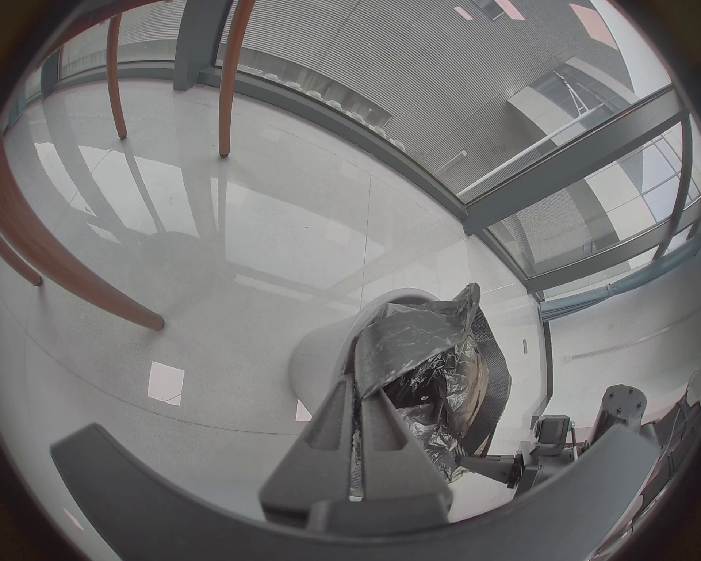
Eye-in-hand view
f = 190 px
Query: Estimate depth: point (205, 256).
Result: Looks like 28.6 centimetres.
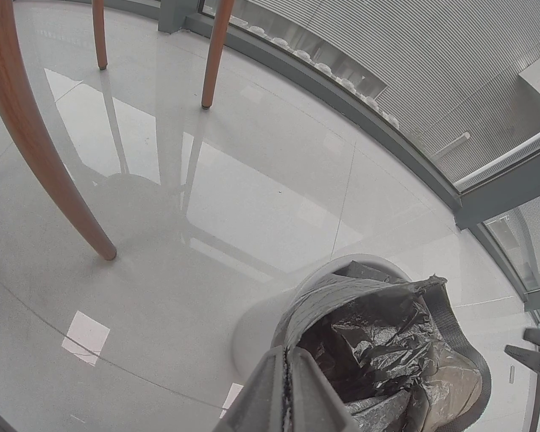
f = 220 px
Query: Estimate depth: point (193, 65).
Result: Looks like 52.9 centimetres.
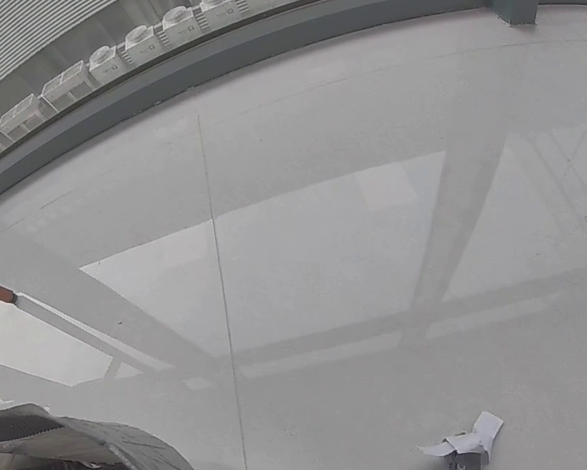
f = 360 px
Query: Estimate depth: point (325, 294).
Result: Looks like 42.8 centimetres.
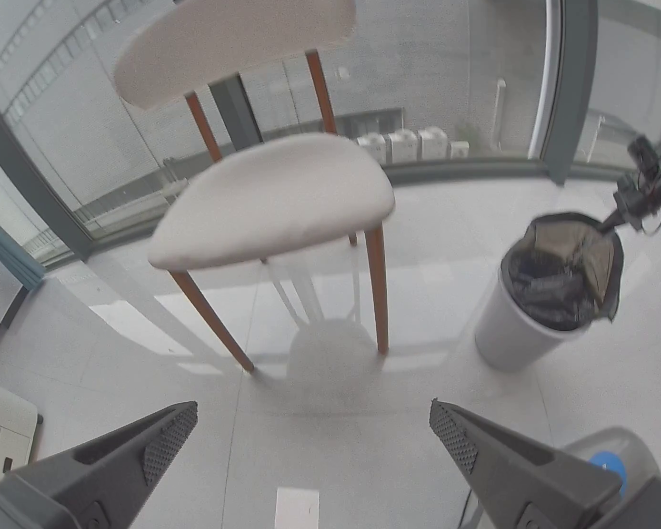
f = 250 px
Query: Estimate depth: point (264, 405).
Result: Looks like 56.0 centimetres.
